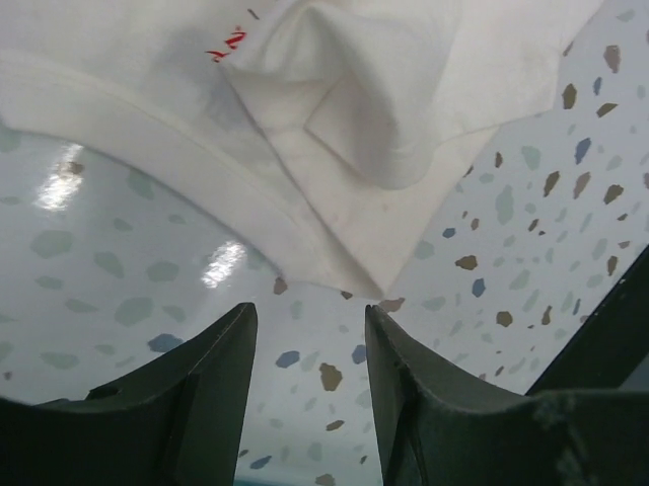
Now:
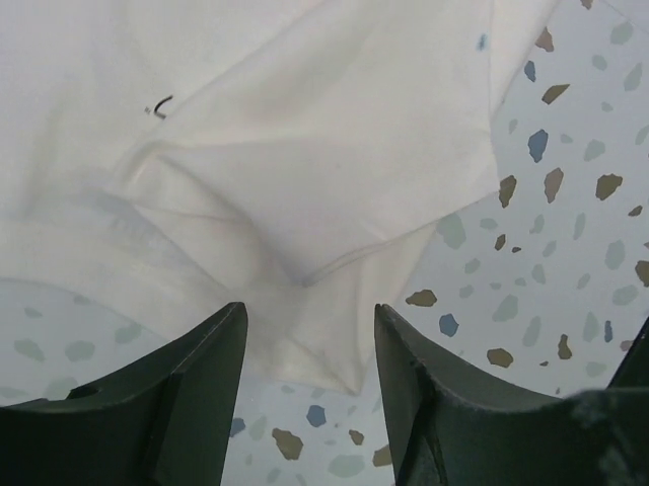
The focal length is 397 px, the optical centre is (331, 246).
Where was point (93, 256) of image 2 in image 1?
[201, 175]
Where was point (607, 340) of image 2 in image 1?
[574, 313]
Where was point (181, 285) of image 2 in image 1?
[279, 219]
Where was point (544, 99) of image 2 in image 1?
[597, 112]
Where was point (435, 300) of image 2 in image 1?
[476, 265]
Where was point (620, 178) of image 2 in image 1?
[621, 189]
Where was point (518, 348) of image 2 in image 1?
[518, 312]
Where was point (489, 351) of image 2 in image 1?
[499, 313]
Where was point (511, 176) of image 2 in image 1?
[557, 172]
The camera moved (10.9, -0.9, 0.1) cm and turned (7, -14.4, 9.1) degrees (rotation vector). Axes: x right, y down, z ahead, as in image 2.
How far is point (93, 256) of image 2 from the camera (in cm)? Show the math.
Match in image 1: (201, 175)
Lens distortion: small
With the camera's turn undone = (201, 175) rotated by (-7, 14.4, -9.1) degrees = (301, 239)
Parallax in x = 301 − 93 = 208 px
Pixels from centre = 301 − 331 = -30 px
Depth = (focal length × move right − pixels from centre × move ahead) ÷ parallax = (397 × 10.9 − (-30) × 0.1) ÷ 208 = (4327.3 − (-3)) ÷ 208 = 4330.3 ÷ 208 = 20.8 cm
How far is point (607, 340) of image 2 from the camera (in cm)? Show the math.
Match in image 1: (574, 313)
Lens distortion: small
With the camera's turn undone = (574, 313) rotated by (-7, 14.4, -9.1) degrees = (765, 327)
Parallax in x = 765 − 607 = 158 px
Pixels from centre = 765 − 331 = 434 px
Depth = (focal length × move right − pixels from centre × move ahead) ÷ parallax = (397 × 10.9 − 434 × 0.1) ÷ 158 = (4327.3 − 43.4) ÷ 158 = 4283.9 ÷ 158 = 27.1 cm
